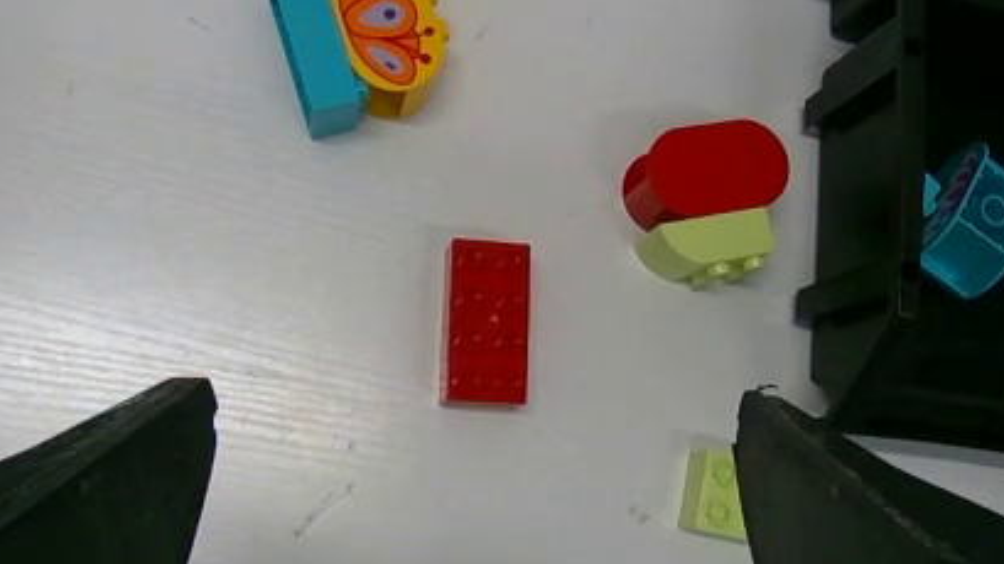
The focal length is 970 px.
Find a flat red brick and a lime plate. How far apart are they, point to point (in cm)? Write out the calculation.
Flat red brick: pixel (487, 320), depth ≈ 37.1 cm
Lime plate: pixel (715, 494), depth ≈ 38.2 cm
Difference in the image plane ≈ 11.4 cm
Depth difference = 38.2 − 37.1 = 1.1 cm
Distance = √(difference in the image plane² + depth difference²) = √(11.4² + 1.1²) = 11.5 cm
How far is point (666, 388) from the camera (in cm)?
40.1
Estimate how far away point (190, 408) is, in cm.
14.0
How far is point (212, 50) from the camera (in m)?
0.387
